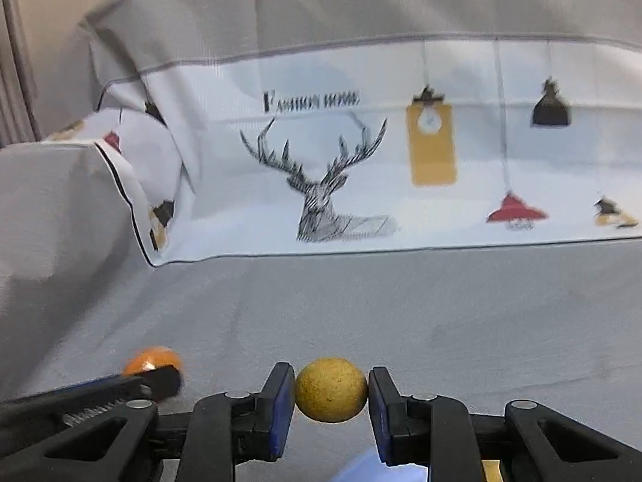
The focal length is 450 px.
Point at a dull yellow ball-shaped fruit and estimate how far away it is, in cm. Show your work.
Position in the image: (331, 389)
Endpoints: (331, 357), (331, 423)
Apparent span = 423 − 357 = 66 px
True span ≈ 2.1 cm
Distance = focal length × true span ÷ apparent span = 450 × 2.1 ÷ 66 = 14.3 cm
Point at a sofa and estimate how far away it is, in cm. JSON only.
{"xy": [517, 324], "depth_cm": 38.2}
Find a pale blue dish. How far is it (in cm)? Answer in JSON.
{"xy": [373, 475], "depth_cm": 26.0}
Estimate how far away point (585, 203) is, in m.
0.53
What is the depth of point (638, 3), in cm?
44.1
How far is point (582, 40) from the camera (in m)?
0.48
